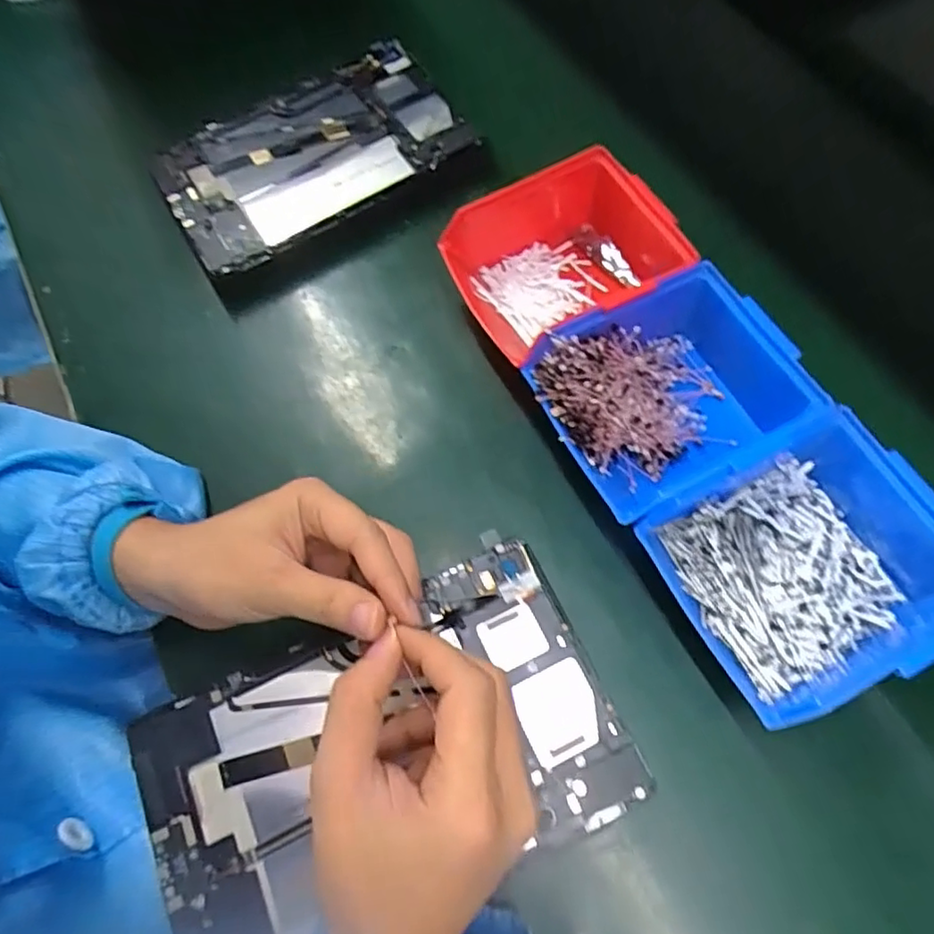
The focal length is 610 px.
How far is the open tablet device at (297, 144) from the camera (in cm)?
52.8
